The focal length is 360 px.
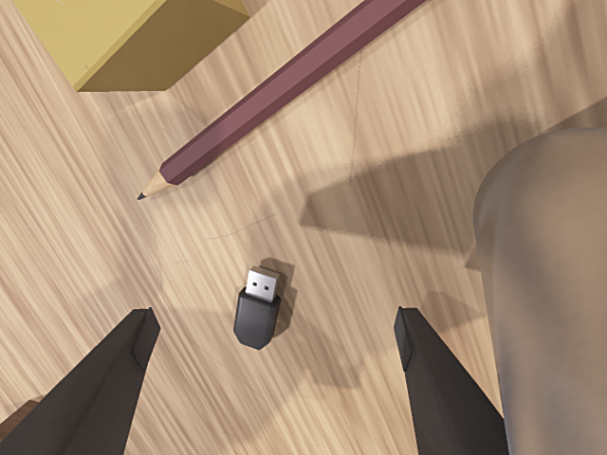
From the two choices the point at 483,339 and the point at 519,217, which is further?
the point at 483,339

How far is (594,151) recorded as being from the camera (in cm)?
6.6

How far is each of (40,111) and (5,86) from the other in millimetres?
19

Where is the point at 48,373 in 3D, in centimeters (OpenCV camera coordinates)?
(-15.9, 9.2, 22.2)

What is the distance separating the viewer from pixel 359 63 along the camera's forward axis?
0.372 ft

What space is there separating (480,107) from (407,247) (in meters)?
0.052

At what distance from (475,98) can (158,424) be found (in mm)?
232

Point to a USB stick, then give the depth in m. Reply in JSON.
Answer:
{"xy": [257, 309], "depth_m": 0.148}

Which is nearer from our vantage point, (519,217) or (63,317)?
(519,217)

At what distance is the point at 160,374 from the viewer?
194 millimetres

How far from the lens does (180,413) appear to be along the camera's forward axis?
20.1 centimetres

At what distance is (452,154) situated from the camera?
0.380ft

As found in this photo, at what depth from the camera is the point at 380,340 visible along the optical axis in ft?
0.488

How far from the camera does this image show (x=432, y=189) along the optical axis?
121 mm

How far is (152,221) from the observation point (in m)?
0.158

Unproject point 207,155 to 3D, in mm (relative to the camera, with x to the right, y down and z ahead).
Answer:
(-35, -26, 130)

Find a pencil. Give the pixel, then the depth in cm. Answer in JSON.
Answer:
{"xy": [282, 88], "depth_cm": 11.3}

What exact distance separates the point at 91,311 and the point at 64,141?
9.0cm

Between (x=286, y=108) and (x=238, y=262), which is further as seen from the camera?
(x=238, y=262)
